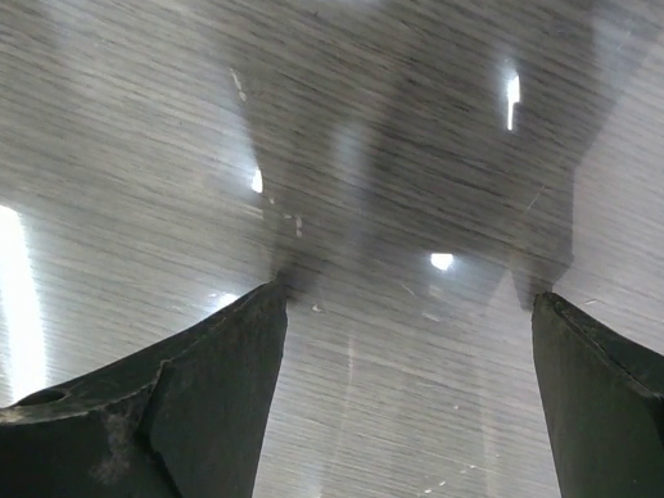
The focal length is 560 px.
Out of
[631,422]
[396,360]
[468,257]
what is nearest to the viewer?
[631,422]

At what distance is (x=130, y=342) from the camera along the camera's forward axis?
0.569ft

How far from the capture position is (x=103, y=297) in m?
0.166

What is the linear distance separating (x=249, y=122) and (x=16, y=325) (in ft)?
0.320

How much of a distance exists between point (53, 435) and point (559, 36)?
0.112 m

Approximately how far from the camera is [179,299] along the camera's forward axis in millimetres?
163

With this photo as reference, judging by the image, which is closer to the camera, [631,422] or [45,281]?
[631,422]

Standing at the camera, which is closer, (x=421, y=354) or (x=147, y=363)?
(x=147, y=363)

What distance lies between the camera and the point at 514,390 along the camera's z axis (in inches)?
6.52

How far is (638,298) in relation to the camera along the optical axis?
14.3cm

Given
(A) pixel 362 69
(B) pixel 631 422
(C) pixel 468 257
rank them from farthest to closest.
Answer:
1. (C) pixel 468 257
2. (A) pixel 362 69
3. (B) pixel 631 422

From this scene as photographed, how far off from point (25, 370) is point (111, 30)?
0.112 m

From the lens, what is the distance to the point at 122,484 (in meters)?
0.074

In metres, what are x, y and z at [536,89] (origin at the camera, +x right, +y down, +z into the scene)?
(0.046, -0.036, 0.119)

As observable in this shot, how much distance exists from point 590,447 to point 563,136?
69 mm

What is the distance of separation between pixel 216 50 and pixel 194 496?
89 mm

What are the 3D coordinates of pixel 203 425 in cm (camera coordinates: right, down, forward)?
(-2.1, 3.0, 10.0)

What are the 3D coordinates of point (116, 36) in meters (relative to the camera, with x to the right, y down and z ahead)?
(-0.046, -0.046, 0.127)

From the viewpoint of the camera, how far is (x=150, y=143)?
0.456ft

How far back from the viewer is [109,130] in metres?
0.139

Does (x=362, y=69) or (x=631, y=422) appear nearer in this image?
(x=631, y=422)

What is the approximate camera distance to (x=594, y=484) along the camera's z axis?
94 mm

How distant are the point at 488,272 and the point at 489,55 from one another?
0.057 m
